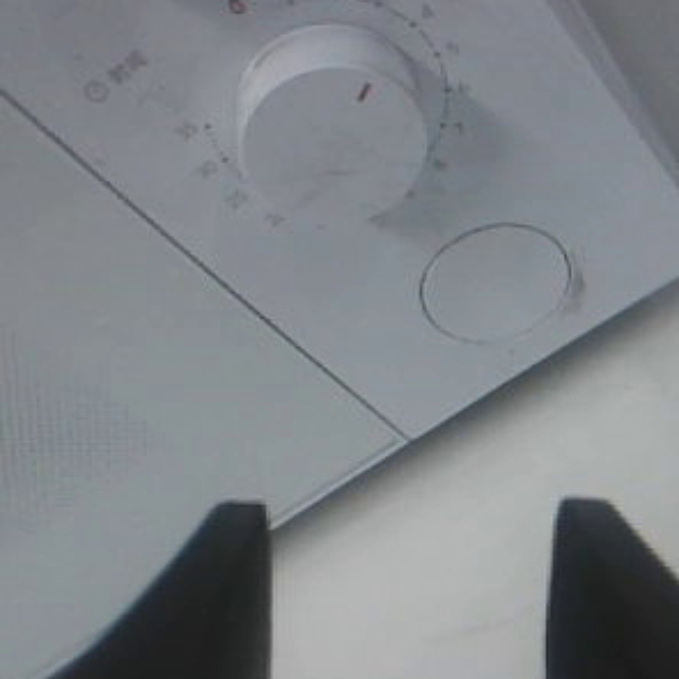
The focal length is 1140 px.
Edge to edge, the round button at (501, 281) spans 3.5 centimeters.
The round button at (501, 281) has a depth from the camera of 26.5 centimeters.
